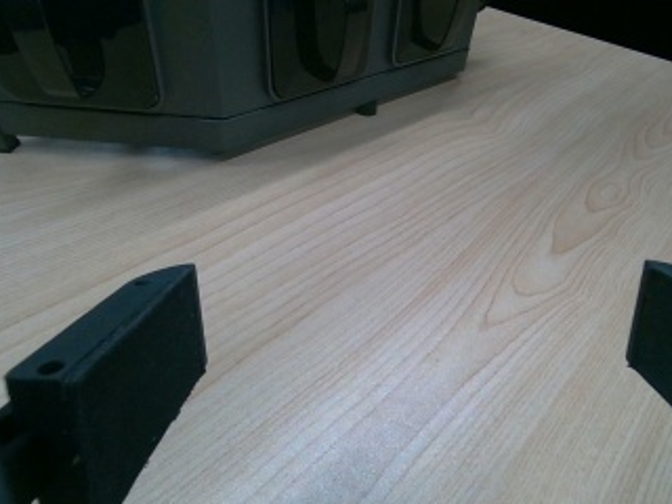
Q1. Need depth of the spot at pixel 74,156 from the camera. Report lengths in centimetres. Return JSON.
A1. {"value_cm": 28.1}

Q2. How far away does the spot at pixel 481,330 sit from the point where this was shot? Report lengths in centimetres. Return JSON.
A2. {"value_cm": 19.1}

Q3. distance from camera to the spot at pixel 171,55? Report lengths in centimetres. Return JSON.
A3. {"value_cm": 23.4}

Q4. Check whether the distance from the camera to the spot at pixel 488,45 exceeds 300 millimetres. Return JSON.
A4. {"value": true}

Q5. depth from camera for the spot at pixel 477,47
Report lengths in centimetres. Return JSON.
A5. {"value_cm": 51.5}

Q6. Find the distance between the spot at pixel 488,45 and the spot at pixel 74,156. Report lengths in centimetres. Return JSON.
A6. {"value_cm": 45.4}

